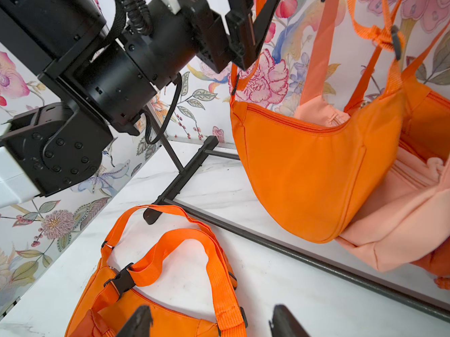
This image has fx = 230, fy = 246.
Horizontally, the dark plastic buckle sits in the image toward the left.
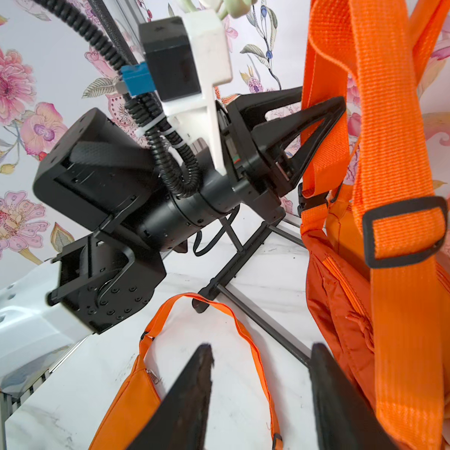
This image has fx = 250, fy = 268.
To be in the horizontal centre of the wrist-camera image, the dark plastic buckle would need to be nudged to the left.
